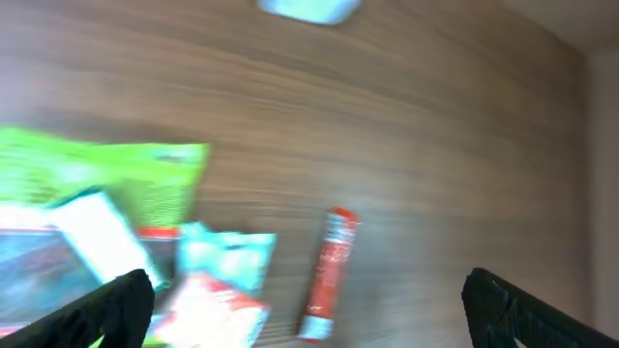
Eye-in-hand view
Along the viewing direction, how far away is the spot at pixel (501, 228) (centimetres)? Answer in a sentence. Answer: Seen from the camera, the spot at pixel (501, 228) lies at a depth of 53.4 cm.
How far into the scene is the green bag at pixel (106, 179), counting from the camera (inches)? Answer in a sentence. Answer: The estimated depth of the green bag at pixel (106, 179) from the camera is 9.5 in.
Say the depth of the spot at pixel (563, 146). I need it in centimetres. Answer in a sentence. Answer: In this image, the depth of the spot at pixel (563, 146) is roughly 65.1 cm.
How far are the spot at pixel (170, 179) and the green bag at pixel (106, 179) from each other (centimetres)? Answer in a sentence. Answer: As the crow flies, the spot at pixel (170, 179) to the green bag at pixel (106, 179) is 4.7 cm.
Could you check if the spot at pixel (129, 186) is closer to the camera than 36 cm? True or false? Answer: true
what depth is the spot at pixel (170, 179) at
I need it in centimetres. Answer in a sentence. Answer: In camera coordinates, the spot at pixel (170, 179) has a depth of 27.1 cm.
